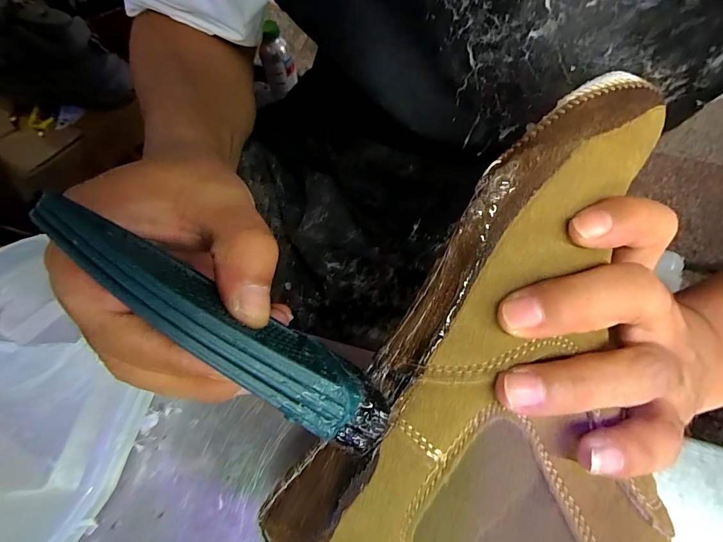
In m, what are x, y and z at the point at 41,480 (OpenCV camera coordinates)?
(-0.148, 0.097, 0.173)

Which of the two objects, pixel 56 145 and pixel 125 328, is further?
pixel 56 145

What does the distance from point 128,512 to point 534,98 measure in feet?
1.084

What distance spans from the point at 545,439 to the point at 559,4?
7.10 inches

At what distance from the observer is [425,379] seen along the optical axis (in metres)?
0.146

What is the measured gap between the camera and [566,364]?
133mm

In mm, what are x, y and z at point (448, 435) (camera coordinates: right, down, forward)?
(33, 62, 140)

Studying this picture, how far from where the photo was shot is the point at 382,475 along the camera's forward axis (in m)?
0.140

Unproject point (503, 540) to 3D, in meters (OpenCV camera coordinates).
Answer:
(0.053, 0.100, 0.139)

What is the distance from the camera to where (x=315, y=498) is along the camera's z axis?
0.146 metres

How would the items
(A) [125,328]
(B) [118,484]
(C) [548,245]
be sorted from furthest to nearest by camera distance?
1. (B) [118,484]
2. (C) [548,245]
3. (A) [125,328]

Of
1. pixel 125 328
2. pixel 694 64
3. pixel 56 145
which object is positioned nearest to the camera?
pixel 125 328

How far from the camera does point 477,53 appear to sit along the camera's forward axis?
0.202m

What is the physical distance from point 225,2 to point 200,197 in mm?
210

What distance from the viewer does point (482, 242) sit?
5.99 inches

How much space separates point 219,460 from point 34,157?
691 mm

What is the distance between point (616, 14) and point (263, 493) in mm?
296

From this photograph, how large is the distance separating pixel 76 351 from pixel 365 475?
0.152 m

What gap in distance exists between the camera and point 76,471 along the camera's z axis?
7.47 inches

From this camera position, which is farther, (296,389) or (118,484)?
(118,484)

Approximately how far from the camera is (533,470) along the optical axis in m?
0.141

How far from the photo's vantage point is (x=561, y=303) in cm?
13.1

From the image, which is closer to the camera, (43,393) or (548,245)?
(548,245)
